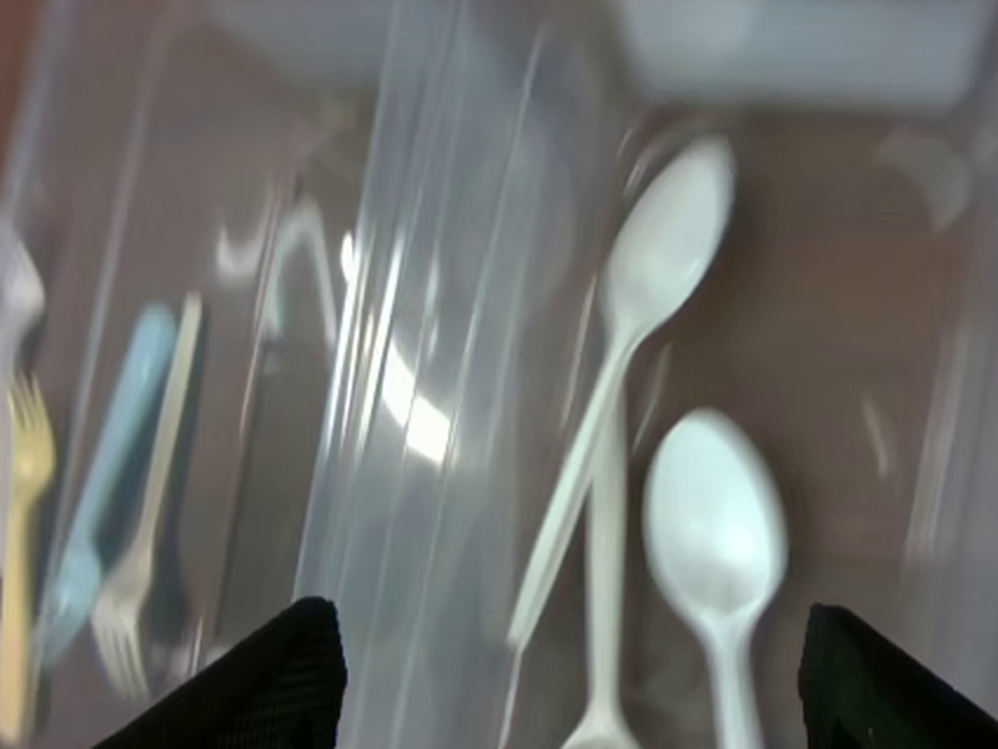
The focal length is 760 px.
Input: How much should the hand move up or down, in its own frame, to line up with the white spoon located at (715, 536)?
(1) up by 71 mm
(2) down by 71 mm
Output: 2
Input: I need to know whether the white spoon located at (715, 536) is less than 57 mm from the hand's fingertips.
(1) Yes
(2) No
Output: 2
